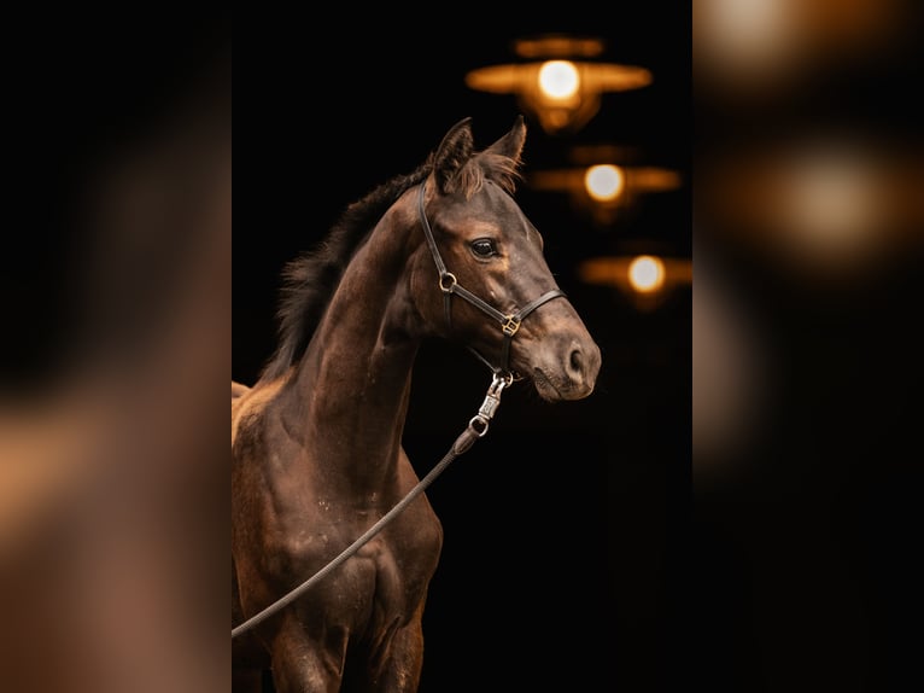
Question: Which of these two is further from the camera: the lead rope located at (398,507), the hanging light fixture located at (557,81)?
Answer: hanging light fixture

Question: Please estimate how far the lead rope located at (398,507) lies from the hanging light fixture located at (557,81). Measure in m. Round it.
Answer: 1.38

